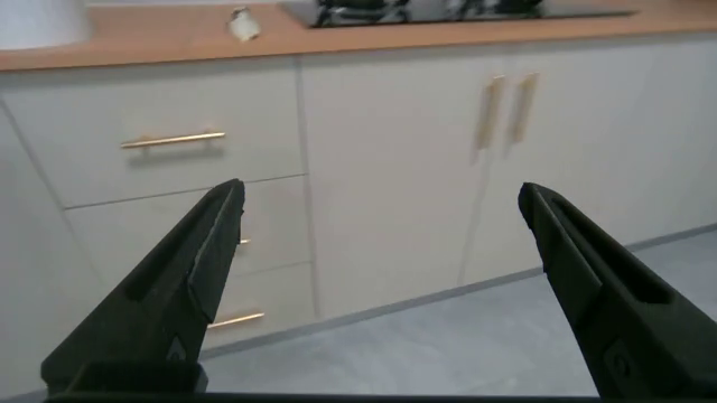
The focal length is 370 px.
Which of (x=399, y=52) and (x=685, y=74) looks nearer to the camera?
(x=399, y=52)

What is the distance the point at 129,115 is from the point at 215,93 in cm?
13.5

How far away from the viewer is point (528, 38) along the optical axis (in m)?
0.71

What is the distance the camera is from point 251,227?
762 millimetres

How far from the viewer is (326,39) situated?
598 mm

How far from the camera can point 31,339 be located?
0.75 metres

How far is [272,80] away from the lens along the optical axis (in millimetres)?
612

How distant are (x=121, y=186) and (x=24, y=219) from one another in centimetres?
16.3

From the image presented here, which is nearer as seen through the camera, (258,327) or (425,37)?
(425,37)

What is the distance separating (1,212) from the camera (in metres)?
0.58

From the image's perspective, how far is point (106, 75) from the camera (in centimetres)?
52.6

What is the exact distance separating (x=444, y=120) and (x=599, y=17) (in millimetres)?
436

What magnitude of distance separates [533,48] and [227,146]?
63.8 cm

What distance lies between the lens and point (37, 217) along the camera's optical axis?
60.7 cm

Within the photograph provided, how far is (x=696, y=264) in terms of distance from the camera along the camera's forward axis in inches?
50.94

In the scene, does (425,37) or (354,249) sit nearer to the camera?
(425,37)

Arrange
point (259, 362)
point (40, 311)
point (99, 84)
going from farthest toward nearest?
point (259, 362) > point (40, 311) > point (99, 84)

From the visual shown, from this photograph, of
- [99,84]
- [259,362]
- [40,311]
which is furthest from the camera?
[259,362]

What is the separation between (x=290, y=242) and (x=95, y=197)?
0.37m

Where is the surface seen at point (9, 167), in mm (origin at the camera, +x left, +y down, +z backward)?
(531, -49, -551)

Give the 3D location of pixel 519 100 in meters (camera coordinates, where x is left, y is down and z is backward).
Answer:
(-0.358, -0.221, -0.808)

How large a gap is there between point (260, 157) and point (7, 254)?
0.47 m

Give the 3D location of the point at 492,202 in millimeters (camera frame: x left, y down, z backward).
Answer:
(-359, 6, -976)
